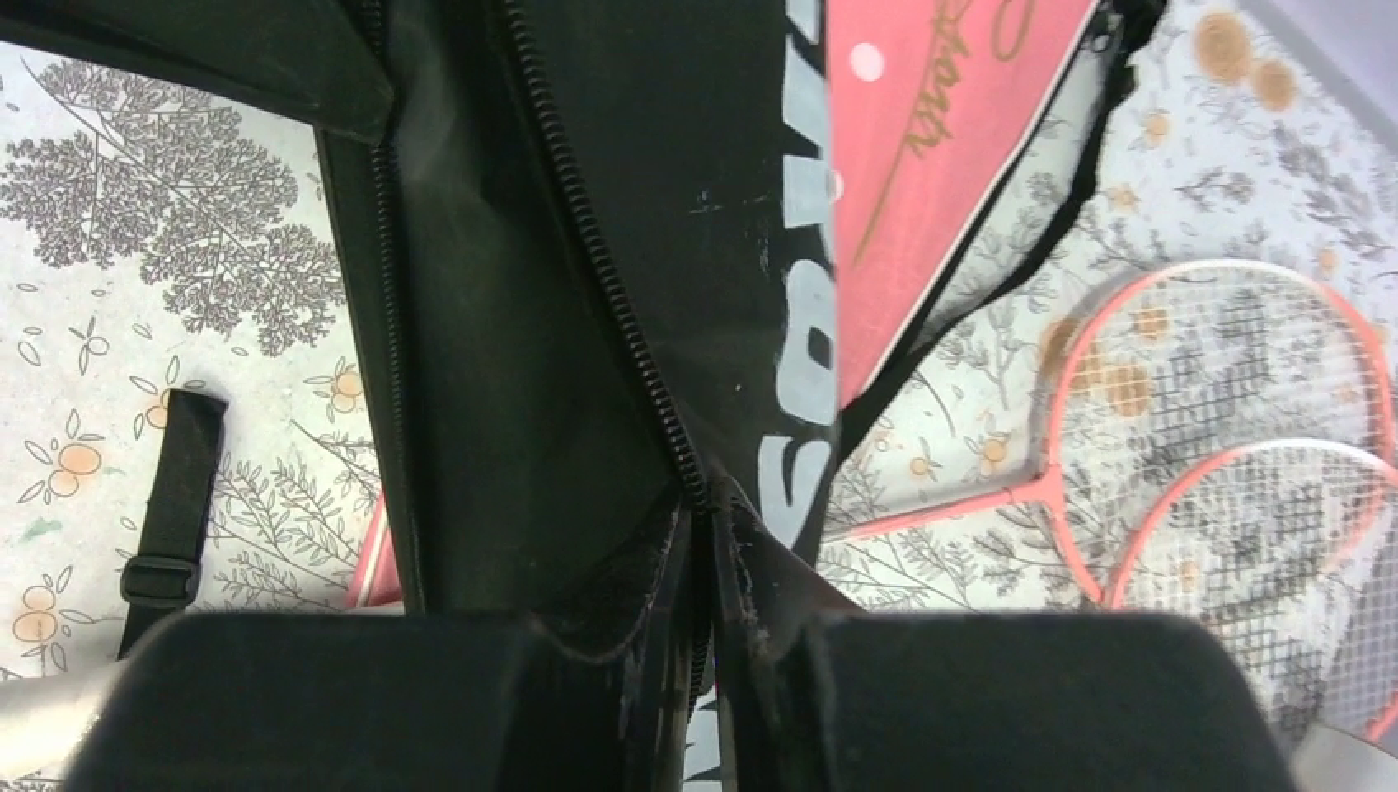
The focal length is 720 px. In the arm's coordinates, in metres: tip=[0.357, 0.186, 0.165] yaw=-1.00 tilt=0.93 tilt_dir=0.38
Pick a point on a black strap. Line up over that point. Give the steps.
Black strap: pixel (162, 568)
Where the gripper would land: (612, 459)
Offset right in the image ≈ -0.166 m
Offset up in the image ≈ -0.037 m
Image right, in the arm's axes = (cos(yaw), sin(yaw)) = (cos(-1.00), sin(-1.00)) = (0.540, -0.841)
Image up, in the arm's axes = (-sin(yaw), cos(yaw)) = (0.841, 0.540)
Move = offset right × image right + offset up × image up = -0.166 × (0.540, -0.841) + (-0.037) × (0.841, 0.540) = (-0.121, 0.120) m
New position = tip + move = (0.357, 0.186) + (-0.121, 0.120) = (0.236, 0.306) m
Distance to move = √((-0.121)² + 0.120²) = 0.170 m
Lined up already (within 0.02 m)? 0.170 ≥ 0.02, so no
